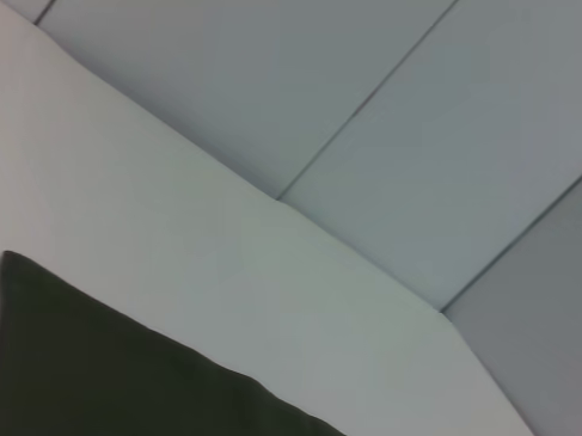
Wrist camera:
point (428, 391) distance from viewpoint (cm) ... 82.8
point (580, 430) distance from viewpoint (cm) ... 98.2
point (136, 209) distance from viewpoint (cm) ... 62.5
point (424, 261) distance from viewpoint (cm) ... 115.3
